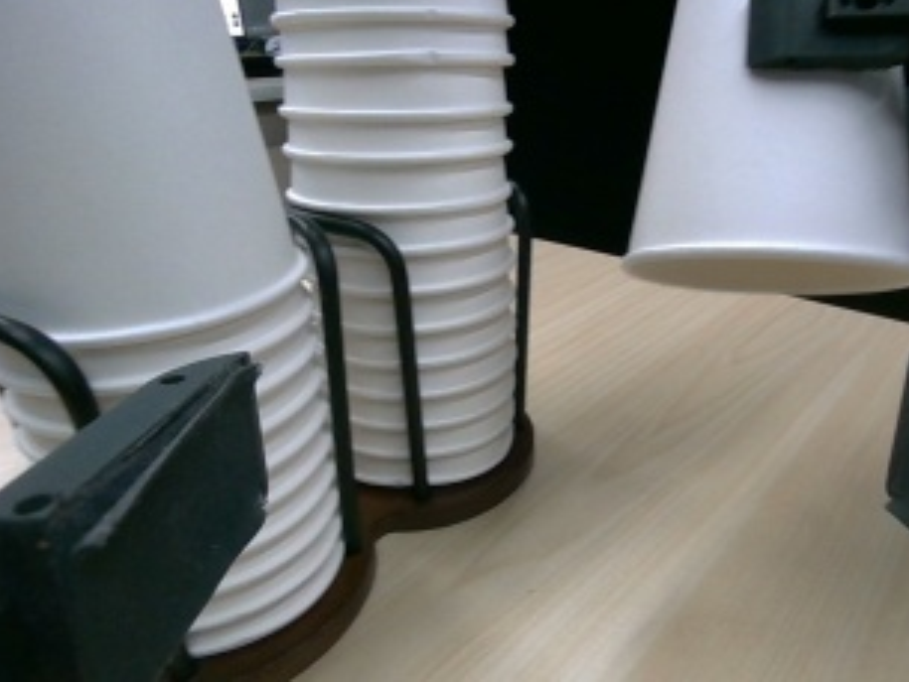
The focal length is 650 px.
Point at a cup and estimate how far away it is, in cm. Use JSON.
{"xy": [776, 198], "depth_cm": 16.7}
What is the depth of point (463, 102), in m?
0.219
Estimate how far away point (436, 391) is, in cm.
25.0
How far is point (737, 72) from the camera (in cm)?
17.6
